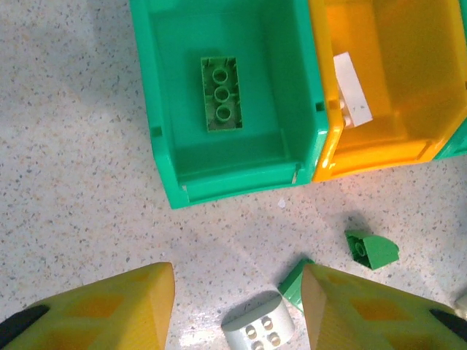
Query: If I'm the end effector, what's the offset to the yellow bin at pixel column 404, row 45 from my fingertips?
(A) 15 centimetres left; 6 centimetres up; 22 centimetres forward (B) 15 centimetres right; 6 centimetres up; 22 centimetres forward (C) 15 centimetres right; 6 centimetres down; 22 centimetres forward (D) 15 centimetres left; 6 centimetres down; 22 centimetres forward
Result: B
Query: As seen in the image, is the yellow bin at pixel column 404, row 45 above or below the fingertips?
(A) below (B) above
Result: B
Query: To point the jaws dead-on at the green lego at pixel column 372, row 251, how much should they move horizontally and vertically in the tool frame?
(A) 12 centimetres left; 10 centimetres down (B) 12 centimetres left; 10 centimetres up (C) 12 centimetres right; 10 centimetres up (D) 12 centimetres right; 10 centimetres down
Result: D
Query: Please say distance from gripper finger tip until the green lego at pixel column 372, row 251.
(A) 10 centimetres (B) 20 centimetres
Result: B
